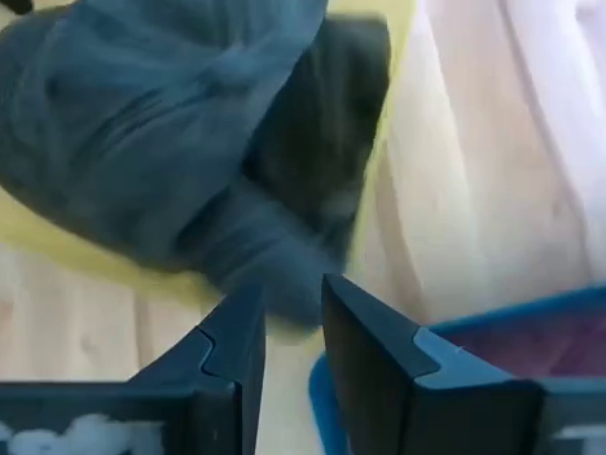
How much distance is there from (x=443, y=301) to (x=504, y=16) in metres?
0.186

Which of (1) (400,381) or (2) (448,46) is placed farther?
(2) (448,46)

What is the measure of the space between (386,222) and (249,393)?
0.659 ft

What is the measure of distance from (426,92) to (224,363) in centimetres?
25.4

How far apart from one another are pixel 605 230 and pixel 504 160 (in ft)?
0.218

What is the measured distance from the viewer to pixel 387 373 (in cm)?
6.6

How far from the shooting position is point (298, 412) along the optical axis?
0.814 feet

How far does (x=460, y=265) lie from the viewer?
10.09 inches

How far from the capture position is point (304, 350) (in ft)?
0.831

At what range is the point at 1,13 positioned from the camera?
1.006 feet

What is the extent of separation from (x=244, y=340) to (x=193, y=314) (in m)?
0.203

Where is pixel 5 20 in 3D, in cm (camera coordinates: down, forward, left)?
(-16.2, 30.5, 23.2)

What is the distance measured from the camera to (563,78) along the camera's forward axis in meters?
0.273

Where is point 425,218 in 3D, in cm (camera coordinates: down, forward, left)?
(-0.5, 26.3, -7.3)

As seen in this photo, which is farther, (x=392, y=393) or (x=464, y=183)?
(x=464, y=183)

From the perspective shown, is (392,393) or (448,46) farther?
(448,46)

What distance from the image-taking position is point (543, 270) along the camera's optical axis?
0.254 m

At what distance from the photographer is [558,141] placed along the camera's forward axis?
0.874ft

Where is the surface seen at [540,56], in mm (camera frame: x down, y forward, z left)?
(-106, 276, -147)

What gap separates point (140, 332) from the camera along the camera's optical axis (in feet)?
0.854

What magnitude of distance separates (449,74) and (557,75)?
63mm
